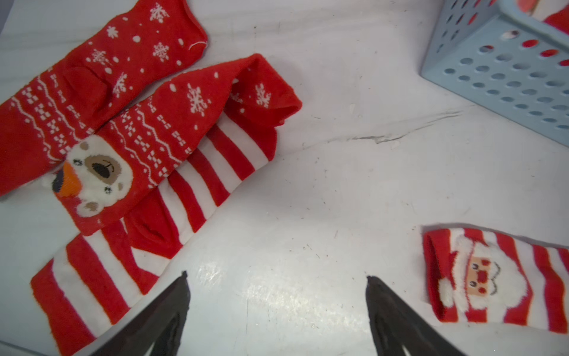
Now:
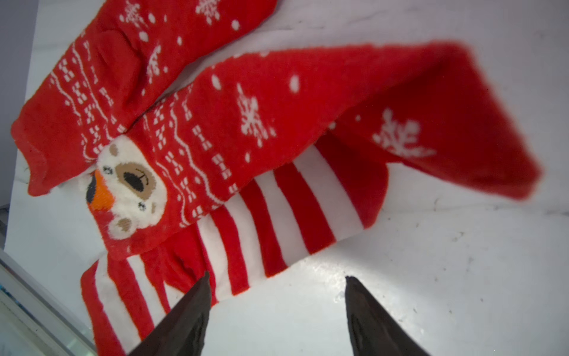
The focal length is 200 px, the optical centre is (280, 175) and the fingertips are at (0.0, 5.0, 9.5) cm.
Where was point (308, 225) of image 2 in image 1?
[237, 165]
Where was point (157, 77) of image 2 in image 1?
[124, 93]
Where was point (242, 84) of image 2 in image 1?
[191, 83]
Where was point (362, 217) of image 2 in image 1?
[266, 154]
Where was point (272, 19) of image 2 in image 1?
[200, 61]
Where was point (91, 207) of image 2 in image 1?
[59, 195]
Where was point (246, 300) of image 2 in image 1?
[205, 230]
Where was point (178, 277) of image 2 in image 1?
[145, 238]
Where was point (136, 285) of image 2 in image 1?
[99, 266]
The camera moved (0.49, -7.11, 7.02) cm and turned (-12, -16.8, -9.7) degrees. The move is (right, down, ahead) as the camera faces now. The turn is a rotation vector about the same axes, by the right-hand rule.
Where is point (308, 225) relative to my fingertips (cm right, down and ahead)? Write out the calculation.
Match in image 1: (237, 165)
Lens distortion: small
With the camera's turn undone = (237, 165) rotated by (12, 16.8, 9.7) degrees = (302, 120)
Disparity in y = 120 − 225 = -105 px
Pixels from centre = 120 − 175 = -55 px
Depth = (focal length × move down − pixels from centre × move ahead) ÷ disparity = (200 × (-7.11) − (-55) × 7.02) ÷ (-105) = (-1422 − (-386.1)) ÷ (-105) = -1035.9 ÷ (-105) = 9.9 cm
Right of the camera ≈ 1.4 cm
Down from the camera ≈ 2.3 cm
From the fingertips = (right, down, depth) − fingertips = (1.4, 2.3, 9.9) − (0.0, 5.0, 9.5) = (1.4, -2.7, 0.4) cm
If I closed now, would that point be between the fingertips? no
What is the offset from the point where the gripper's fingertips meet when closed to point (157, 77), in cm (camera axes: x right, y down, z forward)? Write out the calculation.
Match in image 1: (124, 93)
Lens distortion: small
With the camera's turn undone = (124, 93) rotated by (12, 16.8, 9.7) degrees = (208, 37)
Disparity in x = 208 − 157 = 51 px
Pixels from centre = 208 − 280 = -72 px
Depth = (focal length × move right − pixels from centre × move ahead) ÷ disparity = (200 × 0.49 − (-72) × 7.02) ÷ 51 = (98 − (-505.44)) ÷ 51 = 603.44 ÷ 51 = 11.8 cm
Right of the camera ≈ -7.2 cm
Down from the camera ≈ -5.4 cm
From the fingertips = (right, down, depth) − fingertips = (-7.2, -5.4, 11.8) − (0.0, 5.0, 9.5) = (-7.2, -10.4, 2.3) cm
If I closed now, would that point be between the fingertips? no
